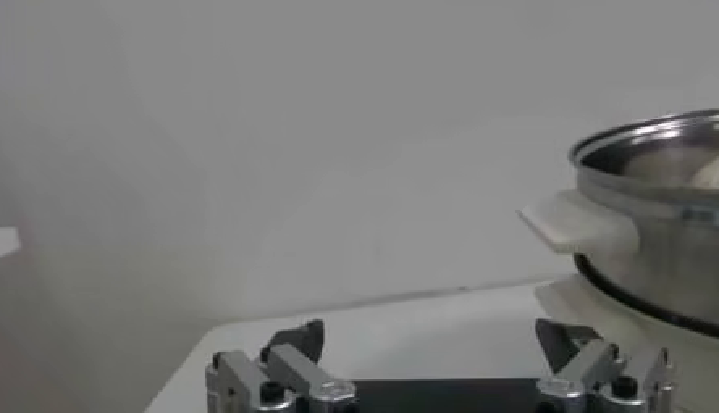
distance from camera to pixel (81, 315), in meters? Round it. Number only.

0.77

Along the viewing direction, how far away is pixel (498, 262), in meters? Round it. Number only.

0.70

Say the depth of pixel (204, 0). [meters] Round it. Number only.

0.64

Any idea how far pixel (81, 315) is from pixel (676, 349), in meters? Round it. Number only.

0.75

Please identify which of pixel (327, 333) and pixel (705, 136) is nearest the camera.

pixel (705, 136)

